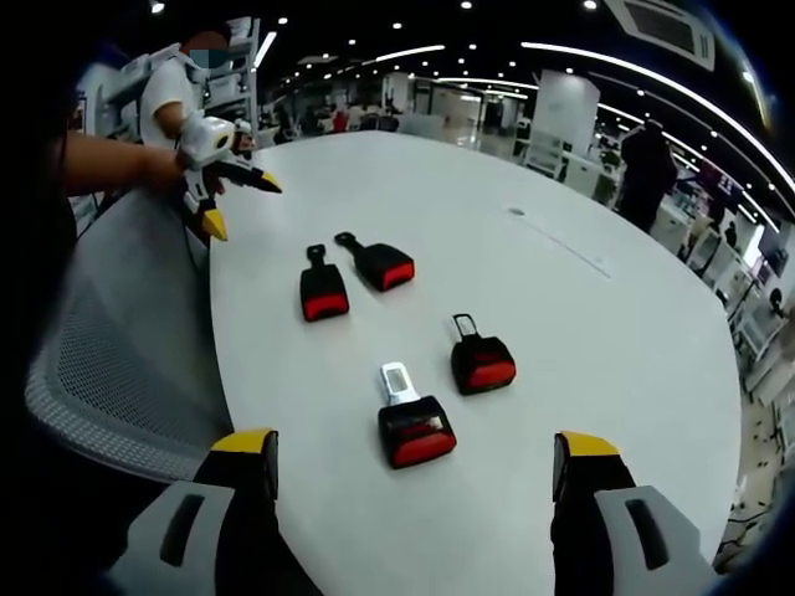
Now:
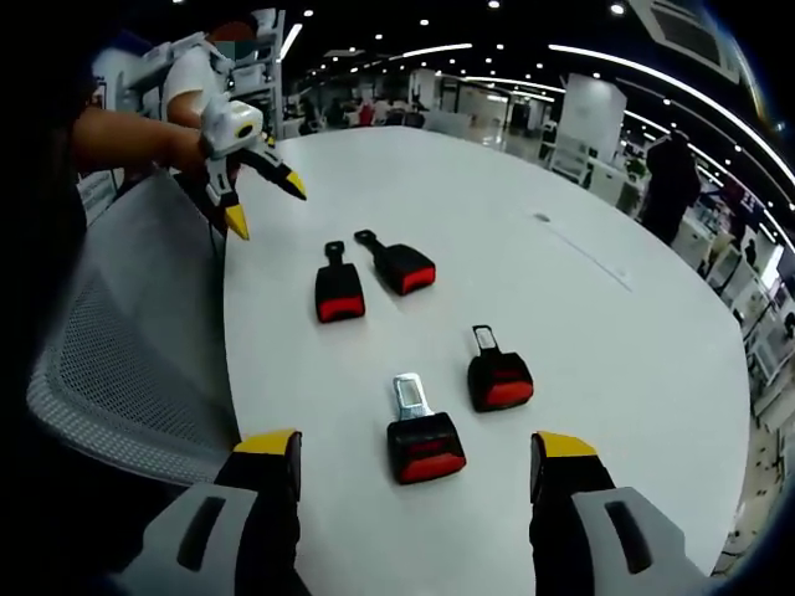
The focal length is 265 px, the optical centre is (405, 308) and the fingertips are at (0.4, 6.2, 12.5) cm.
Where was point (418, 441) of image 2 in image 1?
[408, 425]
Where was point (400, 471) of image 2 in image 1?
[393, 454]
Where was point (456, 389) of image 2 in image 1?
[440, 374]
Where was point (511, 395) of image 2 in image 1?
[494, 376]
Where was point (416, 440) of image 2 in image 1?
[406, 423]
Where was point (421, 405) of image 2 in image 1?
[408, 391]
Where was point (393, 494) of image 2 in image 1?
[387, 478]
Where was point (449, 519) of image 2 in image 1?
[442, 501]
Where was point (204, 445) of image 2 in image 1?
[194, 444]
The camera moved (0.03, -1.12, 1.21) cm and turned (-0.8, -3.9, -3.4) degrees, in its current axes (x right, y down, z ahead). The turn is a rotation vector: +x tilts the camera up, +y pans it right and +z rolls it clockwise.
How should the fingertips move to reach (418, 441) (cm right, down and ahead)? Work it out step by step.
In image 1: (408, 425)
Lens distortion: too large to triangulate
Depth ≈ 17.0 cm
Right of the camera ≈ 0.9 cm
Down from the camera ≈ 9.4 cm
From the fingertips = (right, down, depth) − fingertips = (0.9, 9.4, 17.0) − (0.4, 6.2, 12.5) = (0.5, 3.2, 4.5) cm
Between the fingers? no
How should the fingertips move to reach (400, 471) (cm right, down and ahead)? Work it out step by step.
In image 1: (393, 454)
Lens distortion: too large to triangulate
Depth ≈ 16.0 cm
Right of the camera ≈ -0.3 cm
Down from the camera ≈ 11.4 cm
From the fingertips = (right, down, depth) − fingertips = (-0.3, 11.4, 16.0) − (0.4, 6.2, 12.5) = (-0.7, 5.2, 3.5) cm
Between the fingers? no
